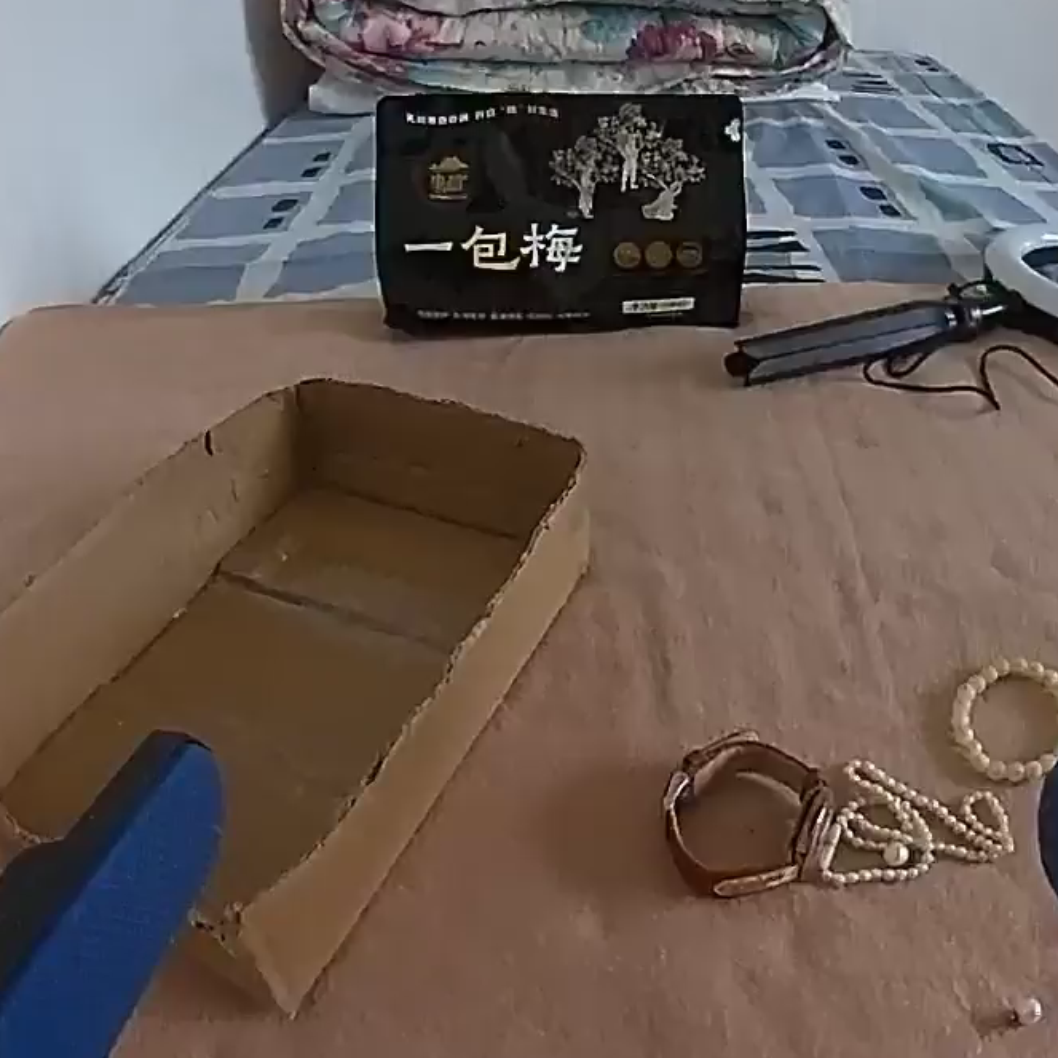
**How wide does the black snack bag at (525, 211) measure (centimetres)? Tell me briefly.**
I'd put it at 15.0 cm.

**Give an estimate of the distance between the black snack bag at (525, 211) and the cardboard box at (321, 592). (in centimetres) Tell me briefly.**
29.3 cm or so.

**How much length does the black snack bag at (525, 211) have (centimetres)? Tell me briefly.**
It comes to about 23.5 cm.

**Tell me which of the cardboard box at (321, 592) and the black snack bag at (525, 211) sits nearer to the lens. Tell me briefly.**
Going with the cardboard box.

